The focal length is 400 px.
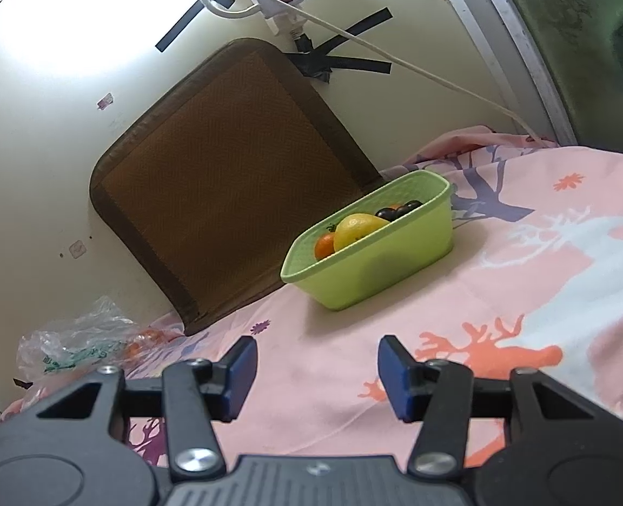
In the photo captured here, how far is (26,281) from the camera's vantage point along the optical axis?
65.1 centimetres

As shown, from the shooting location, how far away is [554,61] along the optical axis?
0.463 m

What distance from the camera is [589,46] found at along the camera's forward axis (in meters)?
0.374

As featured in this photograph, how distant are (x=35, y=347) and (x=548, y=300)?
2.294ft

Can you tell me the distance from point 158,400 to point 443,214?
289mm

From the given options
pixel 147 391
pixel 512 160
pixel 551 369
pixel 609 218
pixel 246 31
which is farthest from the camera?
pixel 246 31

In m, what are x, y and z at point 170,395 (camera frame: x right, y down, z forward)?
(-0.031, 0.032, 0.082)

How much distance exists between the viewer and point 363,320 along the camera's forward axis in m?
0.325

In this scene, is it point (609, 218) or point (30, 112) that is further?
point (30, 112)

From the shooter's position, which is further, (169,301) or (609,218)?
(169,301)

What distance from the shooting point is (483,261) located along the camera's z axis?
0.964ft

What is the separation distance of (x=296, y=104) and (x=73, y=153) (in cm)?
39.0

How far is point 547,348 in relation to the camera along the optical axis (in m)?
0.175

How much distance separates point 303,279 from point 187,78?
39.6 cm

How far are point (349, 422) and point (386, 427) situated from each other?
0.090 ft

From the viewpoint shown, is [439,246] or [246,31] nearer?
[439,246]

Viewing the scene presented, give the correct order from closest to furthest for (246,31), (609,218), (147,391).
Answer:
(147,391) < (609,218) < (246,31)

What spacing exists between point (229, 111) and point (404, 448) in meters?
0.516

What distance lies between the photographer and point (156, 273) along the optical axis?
64.1cm

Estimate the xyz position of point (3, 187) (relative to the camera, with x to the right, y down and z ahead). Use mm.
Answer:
(-589, -124, 598)

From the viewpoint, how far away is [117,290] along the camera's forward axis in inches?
25.90

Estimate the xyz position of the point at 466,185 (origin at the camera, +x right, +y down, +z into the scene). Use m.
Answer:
(0.188, -0.082, 0.459)

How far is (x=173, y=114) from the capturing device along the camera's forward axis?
0.562 metres
